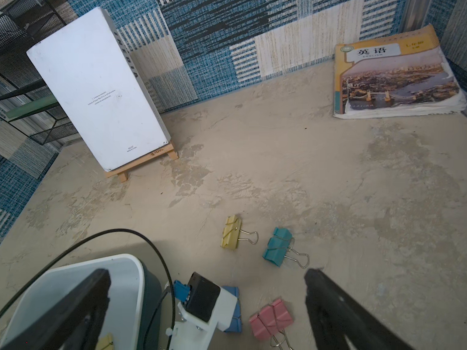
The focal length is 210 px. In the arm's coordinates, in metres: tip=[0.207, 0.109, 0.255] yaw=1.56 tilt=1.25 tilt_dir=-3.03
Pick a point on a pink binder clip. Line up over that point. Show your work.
Pink binder clip: at (268, 322)
Spot straight below the gripper: (276, 342)
Offset right in the image ≈ -0.005 m
Offset up in the image ≈ 0.019 m
Image right, in the arm's axes = (cos(yaw), sin(yaw)) = (cos(1.56), sin(1.56)) = (0.011, 1.000)
Image up, in the arm's axes = (-sin(yaw), cos(yaw)) = (-1.000, 0.011)
Move = offset right × image right + offset up × image up = -0.005 × (0.011, 1.000) + 0.019 × (-1.000, 0.011) = (-0.019, -0.005) m
Target = tip + move = (0.207, 0.109) + (-0.019, -0.005) = (0.188, 0.104) m
Distance to move = √((-0.019)² + (-0.005)²) = 0.01965 m
Lined up before moving (within 0.02 m)? 0.01965 < 0.02, so yes
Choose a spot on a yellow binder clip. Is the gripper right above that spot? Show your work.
Yellow binder clip: at (231, 230)
Spot straight below the gripper: (276, 342)
Offset right in the image ≈ -0.041 m
Offset up in the image ≈ 0.142 m
Image right, in the arm's axes = (cos(yaw), sin(yaw)) = (cos(1.56), sin(1.56)) = (0.011, 1.000)
Image up, in the arm's axes = (-sin(yaw), cos(yaw)) = (-1.000, 0.011)
Move = offset right × image right + offset up × image up = -0.041 × (0.011, 1.000) + 0.142 × (-1.000, 0.011) = (-0.142, -0.039) m
Target = tip + move = (0.207, 0.109) + (-0.142, -0.039) = (0.065, 0.070) m
Distance to move = √((-0.142)² + (-0.039)²) = 0.147 m
Lined up (within 0.02 m)? 0.147 ≥ 0.02, so no
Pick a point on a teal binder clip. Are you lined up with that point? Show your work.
Teal binder clip: at (280, 244)
Spot straight below the gripper: (276, 342)
Offset right in the image ≈ 0.033 m
Offset up in the image ≈ 0.108 m
Image right, in the arm's axes = (cos(yaw), sin(yaw)) = (cos(1.56), sin(1.56)) = (0.011, 1.000)
Image up, in the arm's axes = (-sin(yaw), cos(yaw)) = (-1.000, 0.011)
Move = offset right × image right + offset up × image up = 0.033 × (0.011, 1.000) + 0.108 × (-1.000, 0.011) = (-0.108, 0.034) m
Target = tip + move = (0.207, 0.109) + (-0.108, 0.034) = (0.099, 0.143) m
Distance to move = √((-0.108)² + 0.034²) = 0.113 m
Lined up (within 0.02 m)? 0.113 ≥ 0.02, so no
